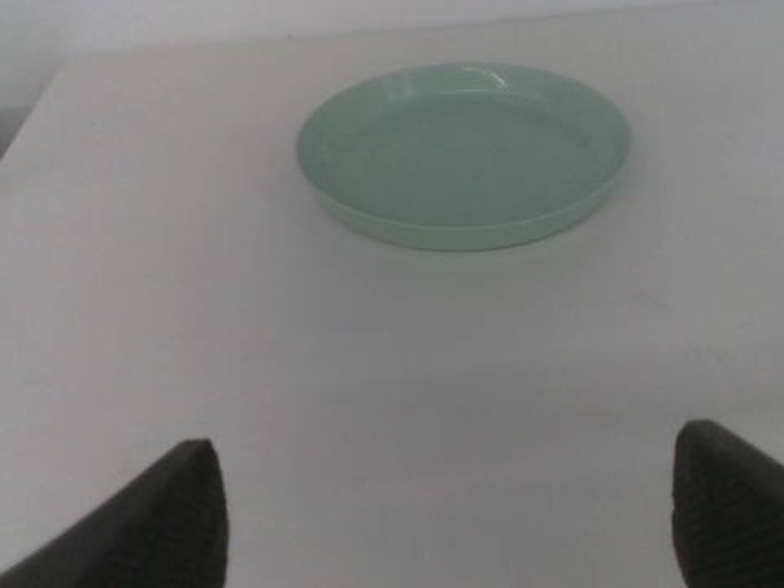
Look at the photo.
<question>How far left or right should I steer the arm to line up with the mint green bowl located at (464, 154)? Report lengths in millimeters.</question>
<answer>16 mm right</answer>
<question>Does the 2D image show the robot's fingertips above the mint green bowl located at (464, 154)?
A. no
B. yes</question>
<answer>A. no</answer>
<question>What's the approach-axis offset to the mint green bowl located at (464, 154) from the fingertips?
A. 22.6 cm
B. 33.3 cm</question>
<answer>B. 33.3 cm</answer>
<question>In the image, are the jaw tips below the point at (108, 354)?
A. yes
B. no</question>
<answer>A. yes</answer>
